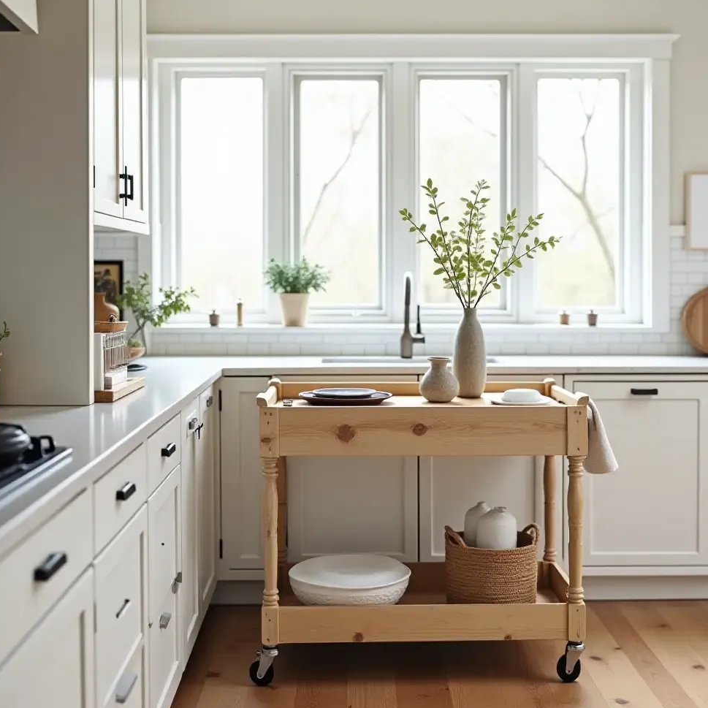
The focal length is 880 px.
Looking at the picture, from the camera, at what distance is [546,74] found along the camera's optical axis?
4359mm

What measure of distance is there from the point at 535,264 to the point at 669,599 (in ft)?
5.53

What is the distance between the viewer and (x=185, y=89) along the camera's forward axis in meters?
4.35

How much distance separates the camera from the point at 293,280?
13.8 feet

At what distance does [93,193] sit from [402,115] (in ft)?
6.60

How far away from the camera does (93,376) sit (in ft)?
8.79

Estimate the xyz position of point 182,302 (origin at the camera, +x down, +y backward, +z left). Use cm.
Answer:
(-23, -394, 77)

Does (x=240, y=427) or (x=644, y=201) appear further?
(x=644, y=201)

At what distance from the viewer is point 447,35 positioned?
4165 millimetres

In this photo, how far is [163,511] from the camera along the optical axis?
2493 mm

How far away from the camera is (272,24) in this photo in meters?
4.21

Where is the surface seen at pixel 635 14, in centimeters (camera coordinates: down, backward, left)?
(-164, -422, -136)

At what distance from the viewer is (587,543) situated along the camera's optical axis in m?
3.69

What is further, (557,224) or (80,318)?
(557,224)

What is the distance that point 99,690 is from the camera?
1749 mm

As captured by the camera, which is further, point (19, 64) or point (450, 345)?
point (450, 345)

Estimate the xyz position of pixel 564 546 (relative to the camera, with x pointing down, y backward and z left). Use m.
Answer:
(0.81, -3.66, -0.88)

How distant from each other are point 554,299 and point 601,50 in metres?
1.22

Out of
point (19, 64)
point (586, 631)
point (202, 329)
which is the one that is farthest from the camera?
point (202, 329)

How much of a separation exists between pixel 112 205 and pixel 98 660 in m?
1.64

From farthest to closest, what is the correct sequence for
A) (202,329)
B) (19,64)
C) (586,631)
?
(202,329), (586,631), (19,64)

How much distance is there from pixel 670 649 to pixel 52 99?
2862 mm

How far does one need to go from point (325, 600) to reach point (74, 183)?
1592 mm
